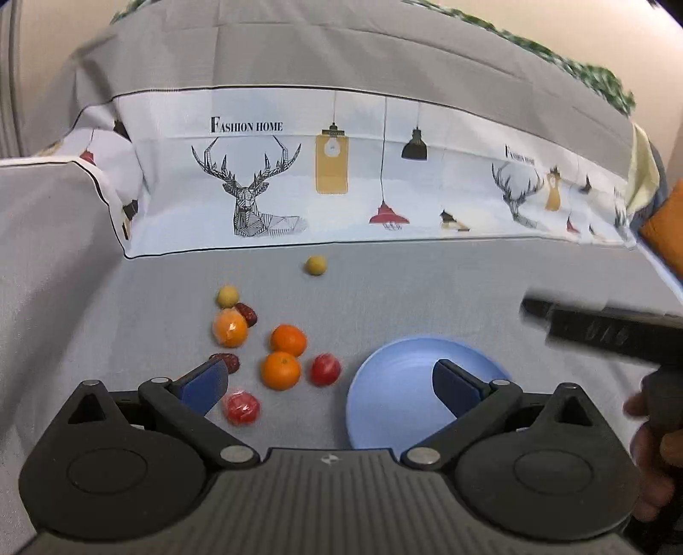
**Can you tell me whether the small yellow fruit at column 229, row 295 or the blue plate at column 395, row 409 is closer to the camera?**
the blue plate

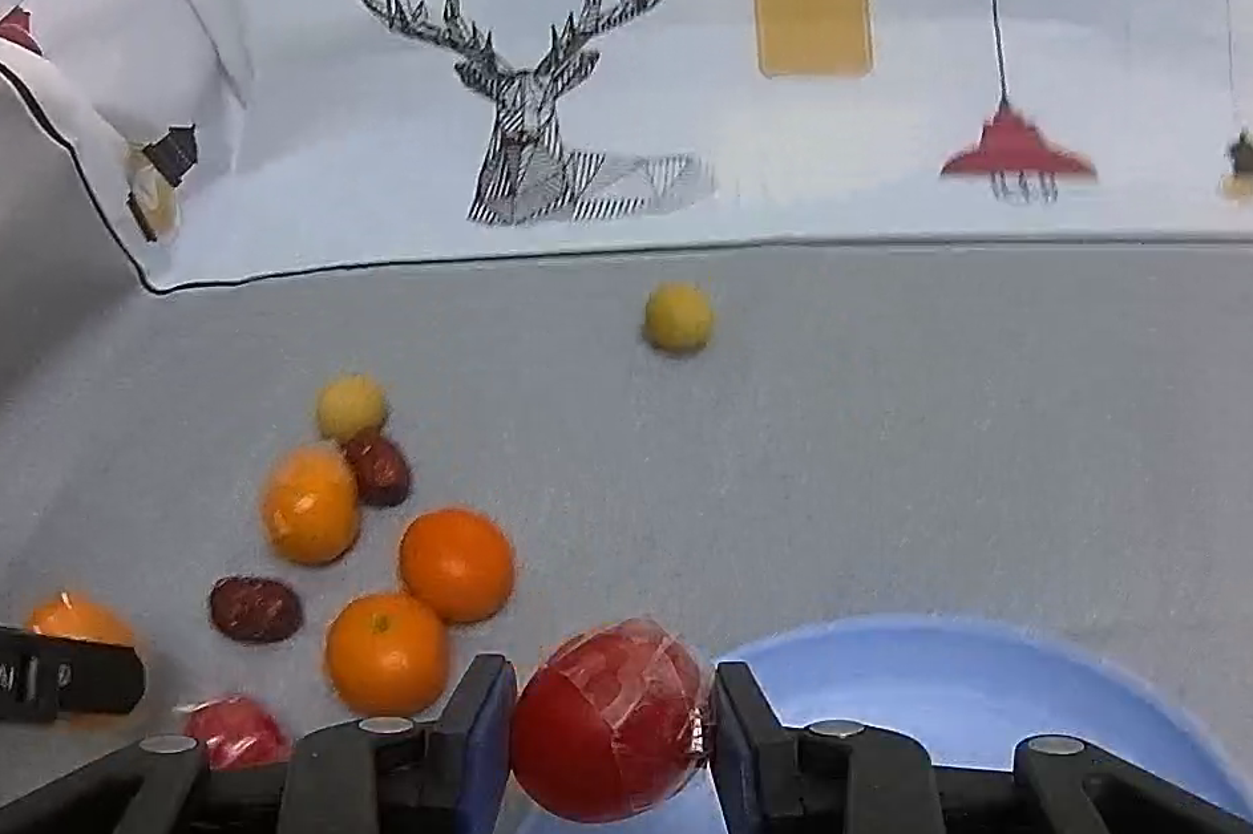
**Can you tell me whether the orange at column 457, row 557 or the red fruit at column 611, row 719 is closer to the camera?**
the red fruit

